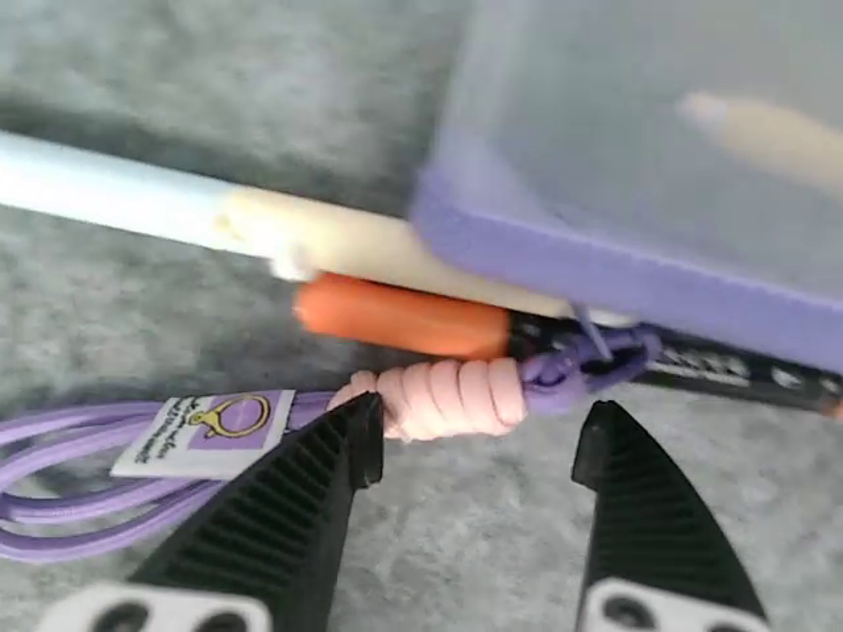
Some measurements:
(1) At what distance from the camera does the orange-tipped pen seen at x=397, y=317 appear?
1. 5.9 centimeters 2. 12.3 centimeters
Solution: 2. 12.3 centimeters
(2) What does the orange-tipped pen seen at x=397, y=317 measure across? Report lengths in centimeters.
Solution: 1.3 centimeters.
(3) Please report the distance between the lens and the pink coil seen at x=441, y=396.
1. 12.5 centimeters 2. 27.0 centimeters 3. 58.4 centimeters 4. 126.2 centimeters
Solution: 1. 12.5 centimeters
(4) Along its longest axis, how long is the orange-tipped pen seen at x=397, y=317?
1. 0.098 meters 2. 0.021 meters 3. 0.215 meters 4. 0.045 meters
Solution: 4. 0.045 meters
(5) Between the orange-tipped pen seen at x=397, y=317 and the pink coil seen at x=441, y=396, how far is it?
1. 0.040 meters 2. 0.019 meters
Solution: 2. 0.019 meters
